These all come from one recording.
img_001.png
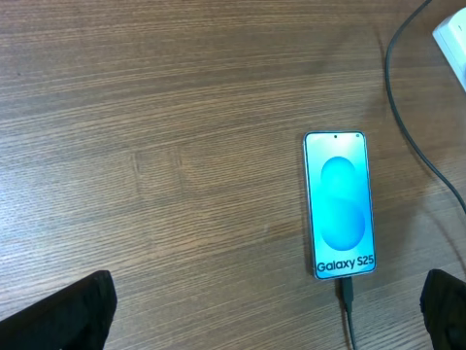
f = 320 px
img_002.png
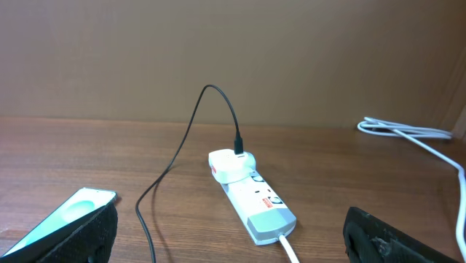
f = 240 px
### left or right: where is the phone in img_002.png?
left

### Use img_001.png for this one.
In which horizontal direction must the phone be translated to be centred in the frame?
left

